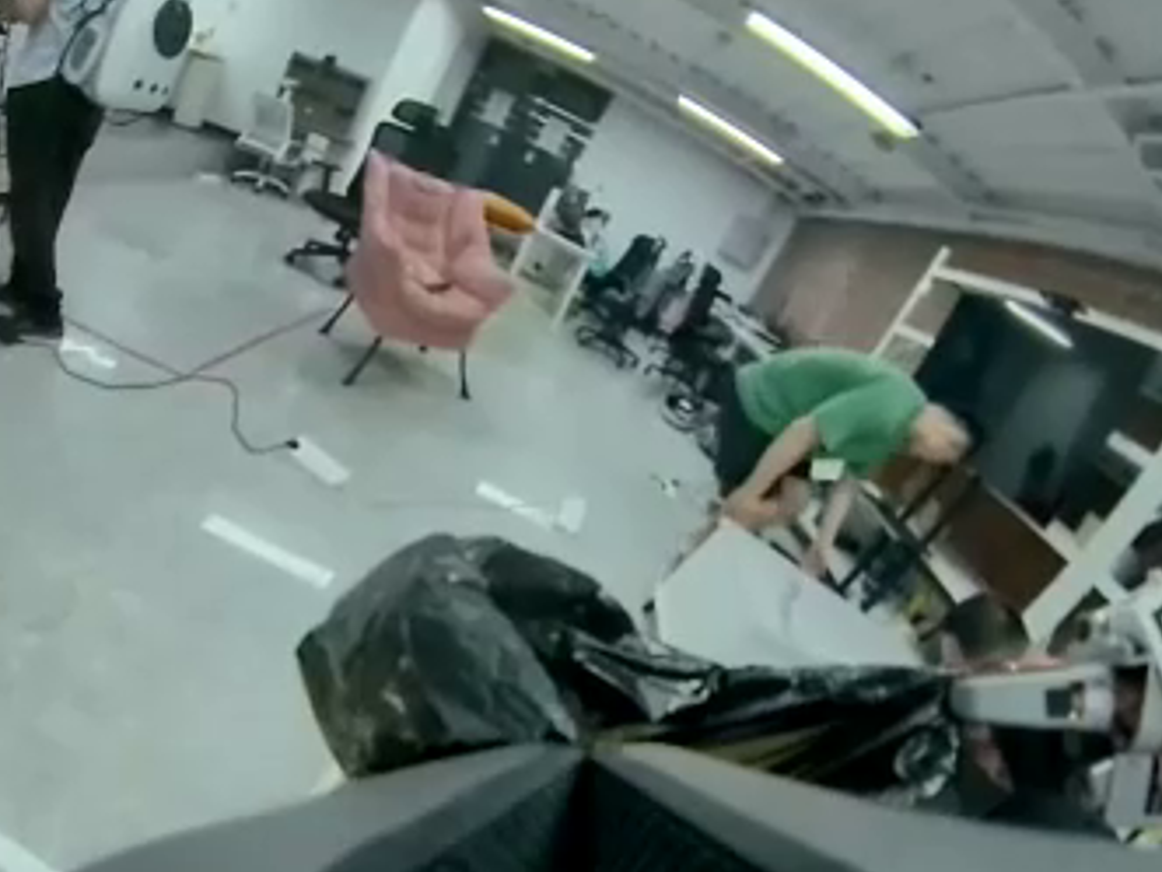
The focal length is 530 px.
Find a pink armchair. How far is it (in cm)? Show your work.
Pixel: (428, 239)
Edges: (347, 264), (503, 303)
Apparent size = √((503 - 347)² + (303 - 264)²) = 161 px
Real size ≈ 69.4 cm
Depth = focal length × real size / apparent size = 530 × 69.4 / 161 = 228.5 cm
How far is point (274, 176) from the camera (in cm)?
415.8
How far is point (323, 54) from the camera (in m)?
3.767
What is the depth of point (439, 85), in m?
4.577
